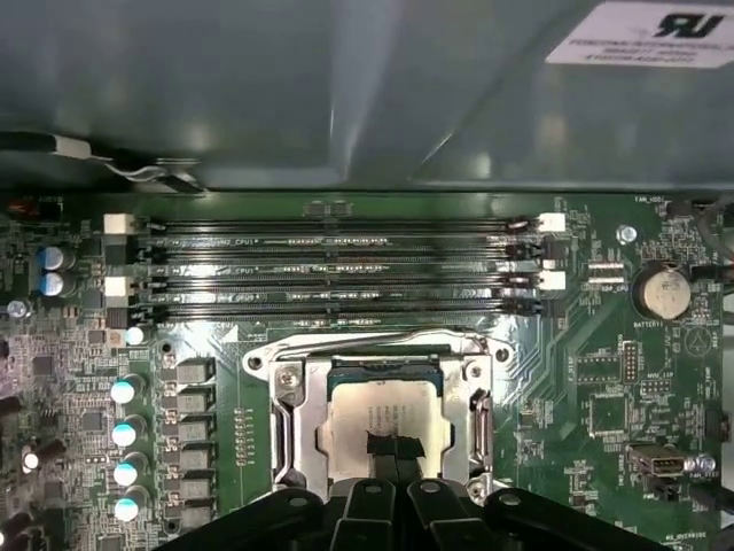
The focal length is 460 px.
depth reading for point 529,231: 168 millimeters.
distance from point 383,418 to point 232,361: 60 millimeters.
distance from point 571,237 to point 340,245: 93 millimeters.
point 340,245 depth from viewpoint: 170 millimeters.
distance camera to point 716,230: 186 millimeters.
distance from point 716,230 to point 529,231: 86 millimeters.
point 571,237 camera range: 181 millimeters.
